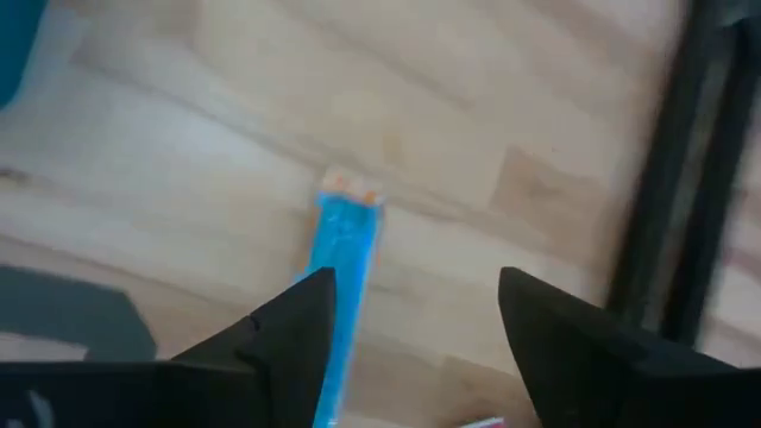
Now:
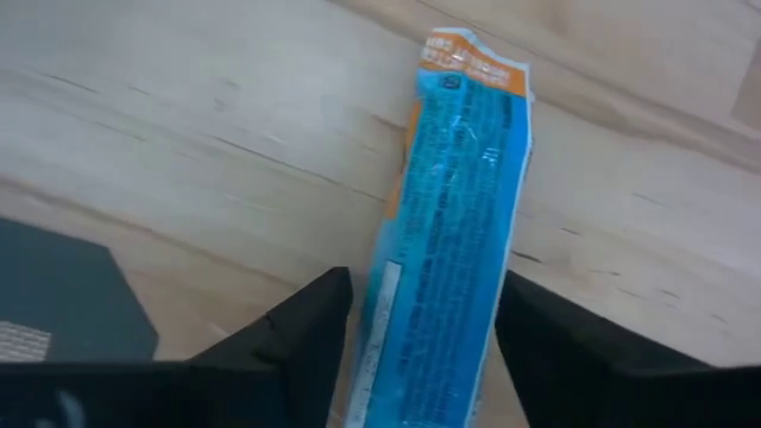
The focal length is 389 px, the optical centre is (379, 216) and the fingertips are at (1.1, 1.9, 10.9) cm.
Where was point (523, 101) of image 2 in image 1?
[373, 208]
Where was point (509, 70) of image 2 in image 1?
[362, 191]
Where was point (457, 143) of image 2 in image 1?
[340, 232]
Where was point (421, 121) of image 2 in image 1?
[321, 220]
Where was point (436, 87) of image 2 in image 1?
[329, 202]
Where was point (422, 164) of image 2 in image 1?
[321, 243]
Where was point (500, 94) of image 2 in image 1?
[361, 205]
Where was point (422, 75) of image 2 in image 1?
[321, 194]
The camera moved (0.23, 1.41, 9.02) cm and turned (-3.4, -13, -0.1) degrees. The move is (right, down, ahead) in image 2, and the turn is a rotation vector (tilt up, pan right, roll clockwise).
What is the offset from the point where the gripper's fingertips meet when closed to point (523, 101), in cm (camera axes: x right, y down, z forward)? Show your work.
Match in image 1: (373, 208)
Lens distortion: small
Corrected for the turn = (373, 208) rotated by (3.4, 13, 0.1) degrees = (463, 184)
Shift in y = 184 - 101 = 83 px
Pixels from centre = 184 - 216 = -32 px
Depth = (focal length * move down - pixels from centre * move ahead) / shift = (389 * 1.41 - (-32) * 9.02) / 83 = (548.49 - (-288.64)) / 83 = 837.13 / 83 = 10.1 cm
Right of the camera = (x - centre x) * depth / focal length = (523 - 379) * 10.1 / 389 = 3.7 cm
Down from the camera = (y - centre y) * depth / focal length = (101 - 216) * 10.1 / 389 = -3.0 cm
Offset = (right, down, depth) - fingertips = (3.7, -3.0, 10.1) - (1.1, 1.9, 10.9) = (2.6, -4.9, -0.8) cm
Would closing now pinch that exact spot? no
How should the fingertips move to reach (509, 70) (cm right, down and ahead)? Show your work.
Match in image 1: (362, 191)
Lens distortion: small
Corrected for the turn = (362, 191) rotated by (3.4, 13, 0.1) degrees = (451, 167)
Shift in y = 167 - 70 = 97 px
Pixels from centre = 167 - 216 = -49 px
Depth = (focal length * move down - pixels from centre * move ahead) / shift = (389 * 1.41 - (-49) * 9.02) / 97 = (548.49 - (-441.98)) / 97 = 990.47 / 97 = 10.2 cm
Right of the camera = (x - centre x) * depth / focal length = (509 - 379) * 10.2 / 389 = 3.4 cm
Down from the camera = (y - centre y) * depth / focal length = (70 - 216) * 10.2 / 389 = -3.8 cm
Offset = (right, down, depth) - fingertips = (3.4, -3.8, 10.2) - (1.1, 1.9, 10.9) = (2.3, -5.7, -0.7) cm
Would closing now pinch that exact spot? no
